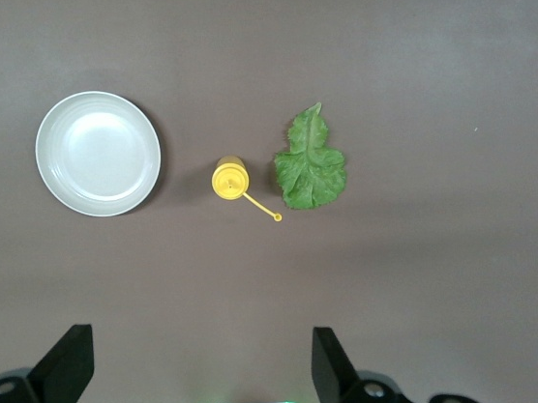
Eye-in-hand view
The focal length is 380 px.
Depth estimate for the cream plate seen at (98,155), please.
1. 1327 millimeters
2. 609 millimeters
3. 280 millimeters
2
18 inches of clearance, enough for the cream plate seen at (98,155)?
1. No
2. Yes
2
